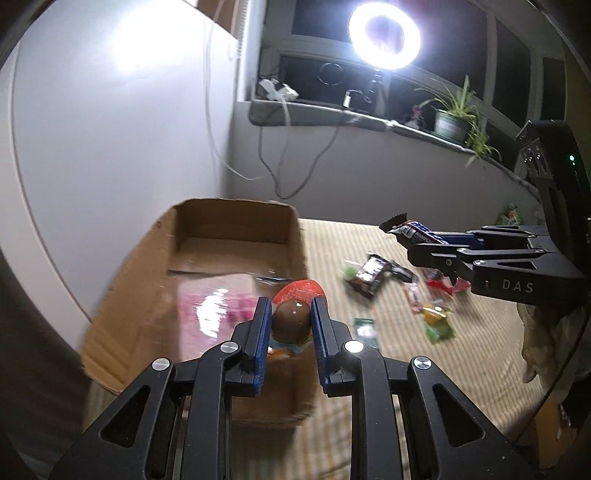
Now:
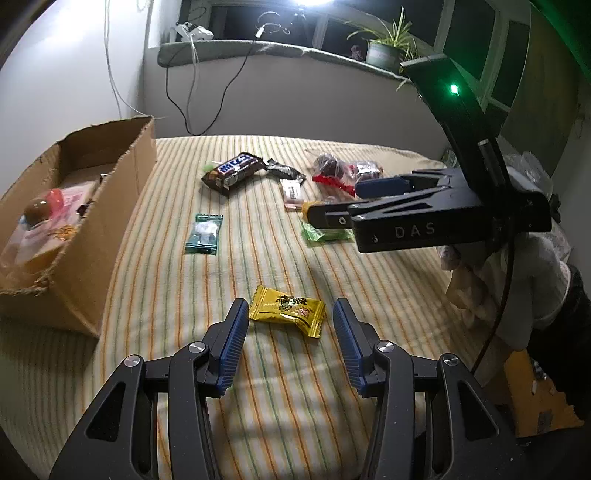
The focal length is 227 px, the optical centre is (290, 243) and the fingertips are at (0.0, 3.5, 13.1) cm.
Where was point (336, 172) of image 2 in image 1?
[442, 277]
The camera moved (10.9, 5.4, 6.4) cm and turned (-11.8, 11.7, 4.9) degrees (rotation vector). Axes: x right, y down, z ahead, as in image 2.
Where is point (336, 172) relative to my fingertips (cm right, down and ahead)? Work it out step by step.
Same point in image 1: (442, 277)
Lens distortion: too large to triangulate
Depth ~ 25.0 cm
Right of the camera ~ 5.3 cm
Down from the camera ~ -8.3 cm
Offset = (right, down, depth) - fingertips = (5.3, -8.3, 25.0) - (0.0, 3.5, 13.1) = (5.3, -11.8, 11.9) cm
Between the fingers? no
